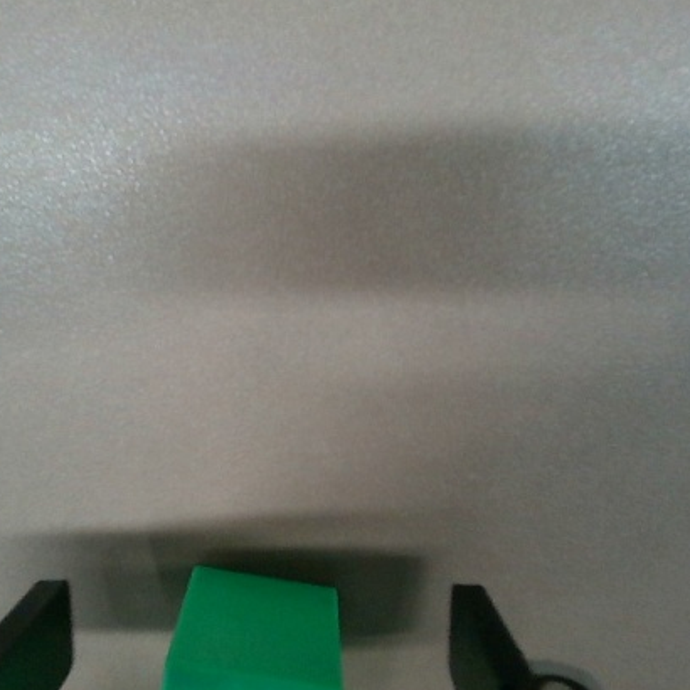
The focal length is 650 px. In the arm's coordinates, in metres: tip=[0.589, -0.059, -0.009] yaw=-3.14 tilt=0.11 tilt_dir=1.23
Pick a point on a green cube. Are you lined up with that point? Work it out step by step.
Green cube: at (251, 672)
Spot straight below the gripper: (262, 625)
Error right in the picture ≈ 0.002 m
Error up in the picture ≈ 0.013 m (measured parallel to the ground, though from here the point appears below the landing spot)
Picture right, in the arm's axes = (cos(yaw), sin(yaw)) = (cos(-3.14), sin(-3.14)) = (-1.000, -0.002)
Picture up, in the arm's axes = (-sin(yaw), cos(yaw)) = (0.002, -1.000)
Move = error right · picture right + error up · picture up = 0.002 · (-1.000, -0.002) + 0.013 · (0.002, -1.000) = (-0.002, -0.013) m
Goal = tip + move = (0.589, -0.059) + (-0.002, -0.013) = (0.587, -0.072) m
Length of the move = √((-0.002)² + (-0.013)²) = 0.013 m
Lined up (within 0.02 m)? 0.013 < 0.02, so yes
